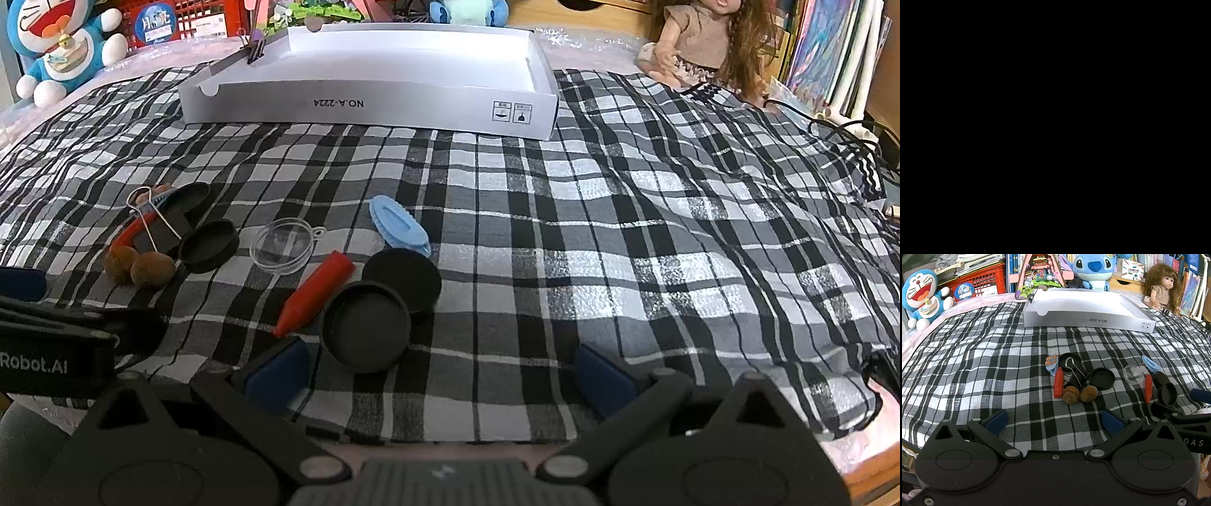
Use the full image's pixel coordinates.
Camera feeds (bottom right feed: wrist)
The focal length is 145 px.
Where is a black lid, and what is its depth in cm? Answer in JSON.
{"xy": [1103, 378], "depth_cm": 18.1}
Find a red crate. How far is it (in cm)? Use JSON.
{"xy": [979, 287], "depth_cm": 44.7}
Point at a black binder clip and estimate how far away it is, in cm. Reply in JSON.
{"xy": [1075, 374], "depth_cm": 18.7}
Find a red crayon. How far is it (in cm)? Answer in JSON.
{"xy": [1058, 384], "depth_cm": 16.7}
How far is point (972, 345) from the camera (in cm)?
22.5
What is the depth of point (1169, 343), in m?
0.251
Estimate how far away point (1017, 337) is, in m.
0.247
